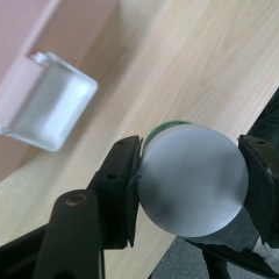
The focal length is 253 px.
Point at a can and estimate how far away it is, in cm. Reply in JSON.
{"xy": [190, 178], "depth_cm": 9.0}
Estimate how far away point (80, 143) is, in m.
0.243
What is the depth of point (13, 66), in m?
0.105
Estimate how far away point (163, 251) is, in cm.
28.0
